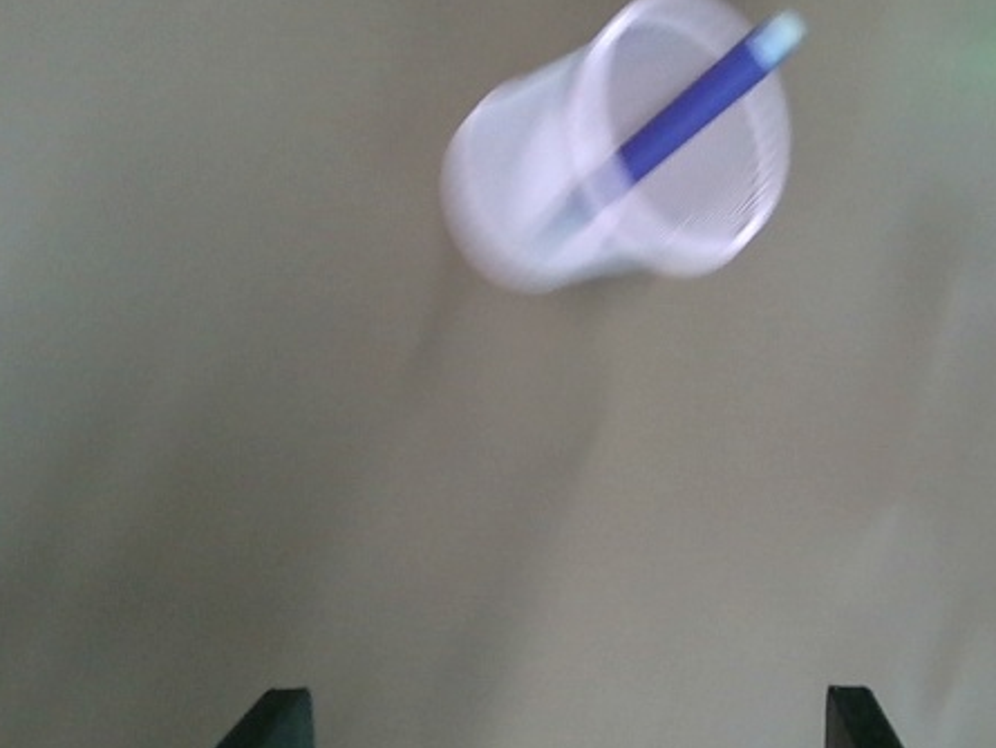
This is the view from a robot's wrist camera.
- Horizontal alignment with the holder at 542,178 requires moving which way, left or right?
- From what I can see, left.
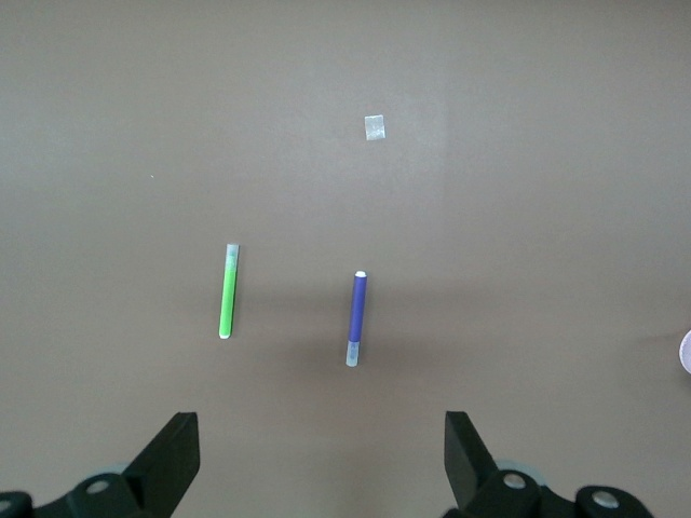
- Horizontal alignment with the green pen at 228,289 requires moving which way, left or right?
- From what I can see, left.
